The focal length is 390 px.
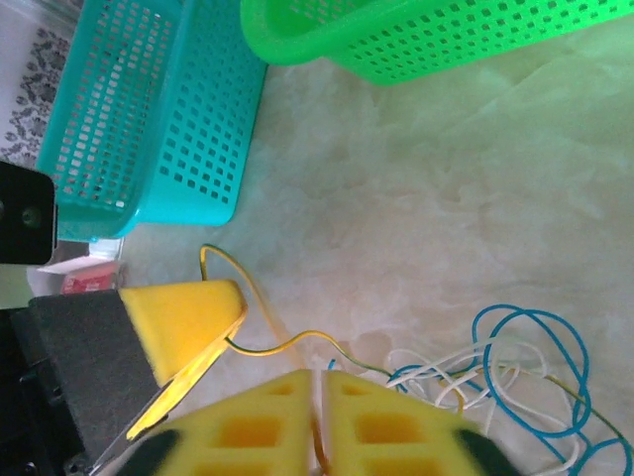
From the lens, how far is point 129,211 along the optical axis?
256mm

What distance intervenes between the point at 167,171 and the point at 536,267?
240 mm

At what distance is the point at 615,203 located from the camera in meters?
0.182

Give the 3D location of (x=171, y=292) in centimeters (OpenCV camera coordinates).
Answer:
(-5.0, 1.7, 13.3)

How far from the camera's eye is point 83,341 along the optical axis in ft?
0.412

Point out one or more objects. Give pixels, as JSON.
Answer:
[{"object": "cables", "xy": [495, 382]}, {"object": "yellow wire", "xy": [282, 345]}]

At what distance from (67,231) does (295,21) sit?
0.799 ft

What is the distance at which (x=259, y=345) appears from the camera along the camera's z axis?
301 mm

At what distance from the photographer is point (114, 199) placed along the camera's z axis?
1.513 ft

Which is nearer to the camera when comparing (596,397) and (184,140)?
(596,397)

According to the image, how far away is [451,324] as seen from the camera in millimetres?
216

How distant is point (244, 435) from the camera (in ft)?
0.235

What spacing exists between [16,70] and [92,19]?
242 millimetres

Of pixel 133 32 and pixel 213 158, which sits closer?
pixel 213 158

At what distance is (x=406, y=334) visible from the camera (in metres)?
0.230

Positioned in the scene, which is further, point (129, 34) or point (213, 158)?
point (129, 34)

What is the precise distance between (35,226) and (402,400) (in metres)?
0.170

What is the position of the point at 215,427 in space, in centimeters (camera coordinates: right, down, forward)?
(-1.7, 3.1, 6.5)
